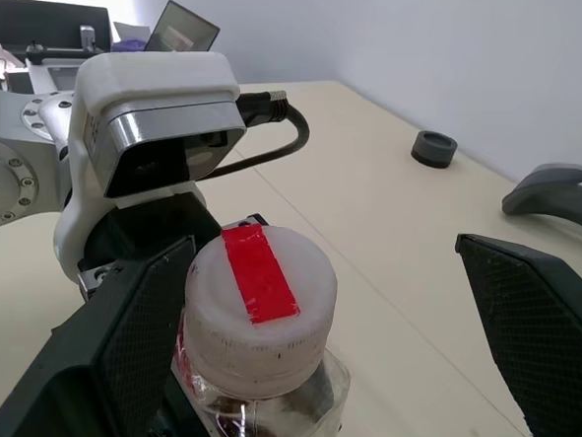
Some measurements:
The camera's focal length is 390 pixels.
In this image, the depth of the cap at pixel (259, 310) is roughly 9.4 cm.
The camera sees the point at (432, 177) at a depth of 59.5 cm.
The point at (60, 117) appears at a camera distance of 18.9 cm.
From the lens, the point at (232, 239) is about 10.7 cm away.
Measured in 3D, the distance from the point at (19, 160) to the cap at pixel (259, 310) is 15.6 cm.
